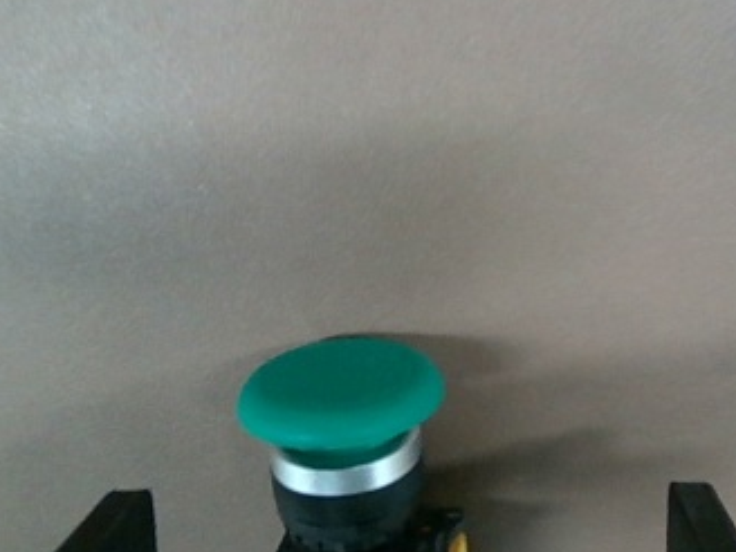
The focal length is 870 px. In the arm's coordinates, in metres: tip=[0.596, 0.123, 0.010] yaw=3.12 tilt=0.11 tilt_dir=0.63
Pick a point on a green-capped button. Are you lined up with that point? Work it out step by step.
Green-capped button: pixel (344, 494)
Where the gripper would land: (420, 496)
Offset right in the image ~ -0.013 m
Offset up in the image ~ 0.005 m
Image right, in the arm's axes = (cos(yaw), sin(yaw)) = (cos(3.12), sin(3.12)) = (-1.000, 0.022)
Image up, in the arm's axes = (-sin(yaw), cos(yaw)) = (-0.022, -1.000)
Move = offset right * image right + offset up * image up = -0.013 * (-1.000, 0.022) + 0.005 * (-0.022, -1.000) = (0.013, -0.005) m
Target = tip + move = (0.596, 0.123) + (0.013, -0.005) = (0.609, 0.118) m
Length of the move = sqrt(0.013**2 + (-0.005)**2) = 0.014 m
Lined up (within 0.02 m)? 0.014 < 0.02, so yes
